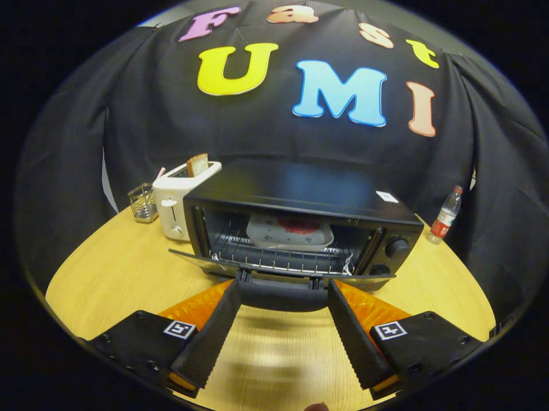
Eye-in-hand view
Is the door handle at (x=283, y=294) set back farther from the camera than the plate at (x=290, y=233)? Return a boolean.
false
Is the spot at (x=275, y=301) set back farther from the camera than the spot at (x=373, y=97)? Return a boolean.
false
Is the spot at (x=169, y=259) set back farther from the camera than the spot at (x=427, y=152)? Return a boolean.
false
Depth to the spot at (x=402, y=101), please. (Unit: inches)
20.9
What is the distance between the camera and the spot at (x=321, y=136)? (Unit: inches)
25.5
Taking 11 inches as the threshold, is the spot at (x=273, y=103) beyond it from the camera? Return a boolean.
true
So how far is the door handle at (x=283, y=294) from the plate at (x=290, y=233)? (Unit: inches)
6.9
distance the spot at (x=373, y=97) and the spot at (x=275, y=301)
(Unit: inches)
32.0
